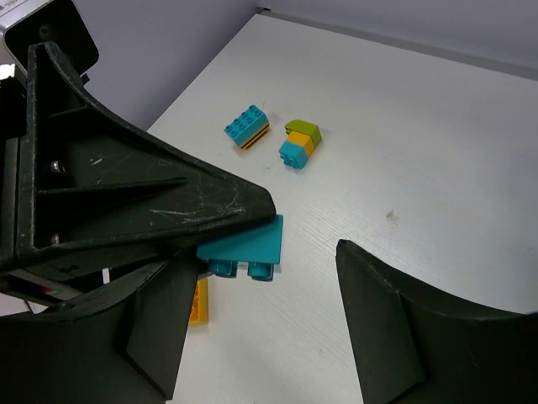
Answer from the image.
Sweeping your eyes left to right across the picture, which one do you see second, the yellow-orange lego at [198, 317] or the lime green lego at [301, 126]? The lime green lego.
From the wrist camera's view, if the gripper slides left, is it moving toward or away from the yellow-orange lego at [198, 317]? Toward.
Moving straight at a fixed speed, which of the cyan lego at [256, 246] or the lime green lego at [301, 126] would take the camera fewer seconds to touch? The cyan lego.
